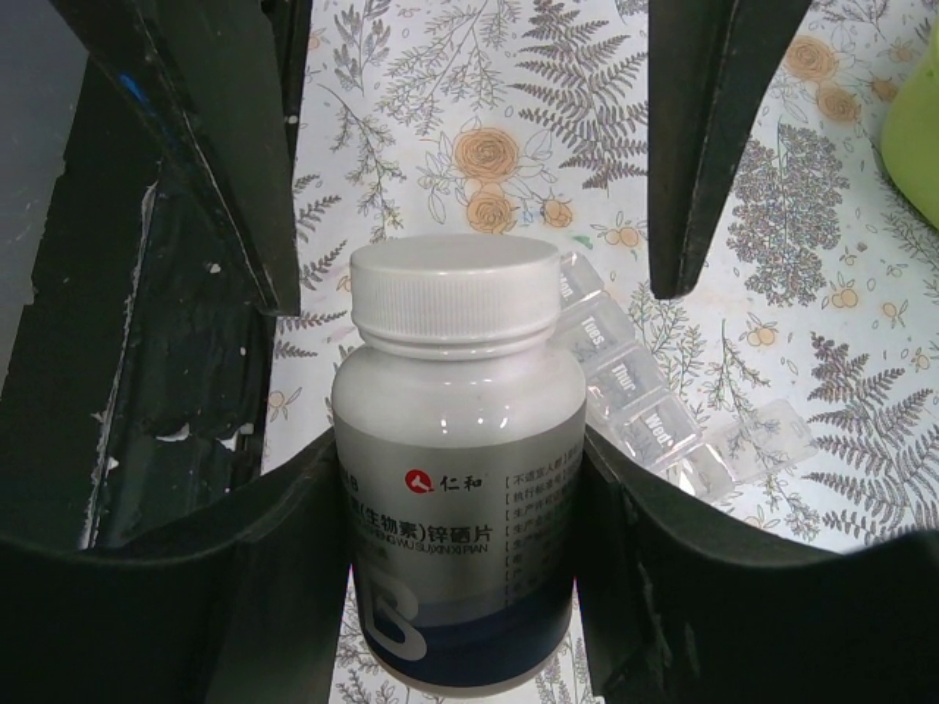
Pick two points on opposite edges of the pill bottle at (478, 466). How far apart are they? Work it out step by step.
Actual span ≈ 4.4 cm
Opposite edges: (342, 466), (578, 466)
Apparent span = 578 − 342 = 236 px
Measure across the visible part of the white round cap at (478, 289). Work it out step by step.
Actual span ≈ 3.6 cm
Opposite edges: (352, 289), (558, 289)
Apparent span = 558 − 352 = 206 px
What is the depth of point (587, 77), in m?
0.37
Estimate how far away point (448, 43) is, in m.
0.37
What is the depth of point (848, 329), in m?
0.32
